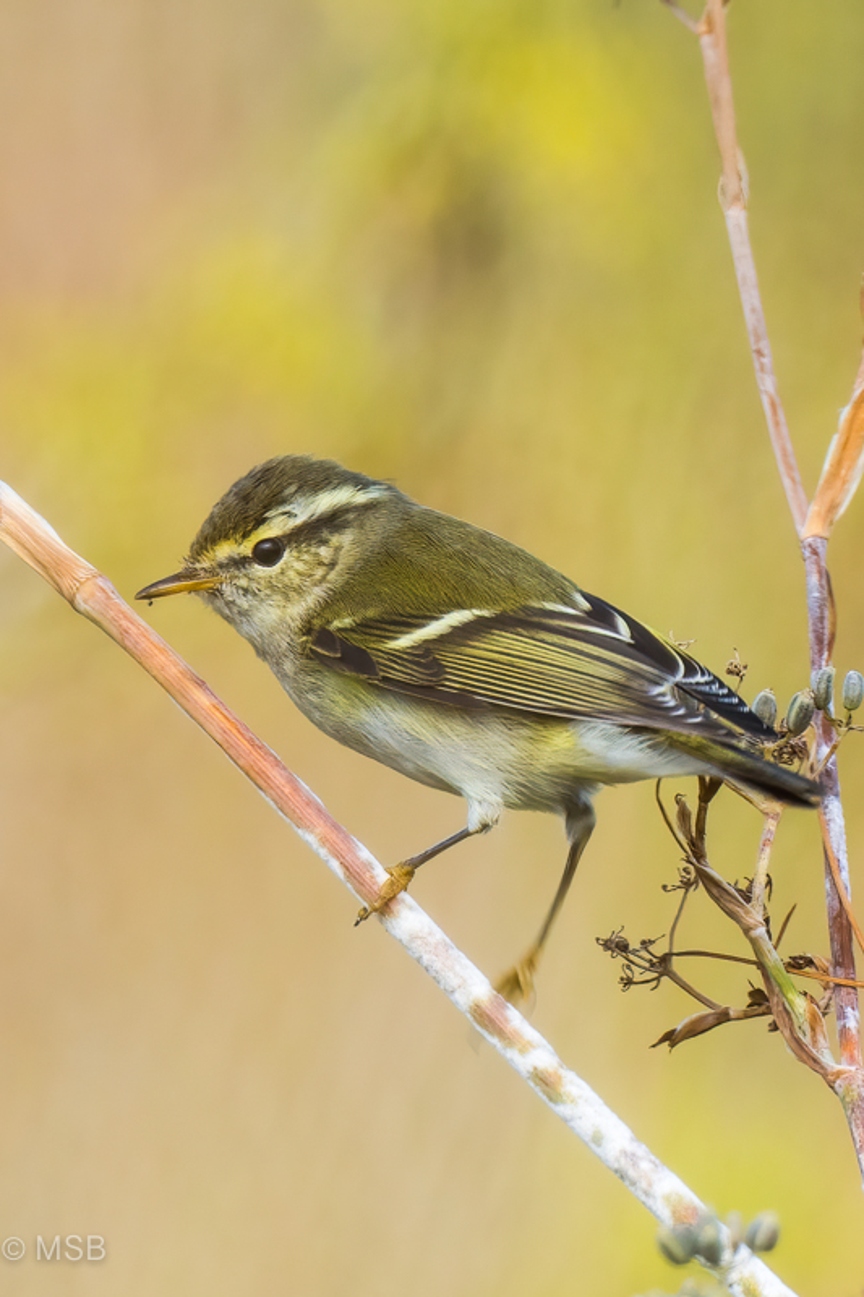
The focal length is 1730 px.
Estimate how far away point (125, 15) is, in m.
0.29
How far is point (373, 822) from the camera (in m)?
0.28
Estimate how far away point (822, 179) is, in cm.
28.1
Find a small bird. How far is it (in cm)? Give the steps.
Pixel: (462, 660)
Opposite edges: (205, 529), (817, 801)
Span in pixels = √((817 − 205)² + (801 − 529)²) = 670 px
Actual span ≈ 8.8 cm
Distance = focal length × actual span ÷ span in pixels = 1730 × 8.8 ÷ 670 = 22.7 cm
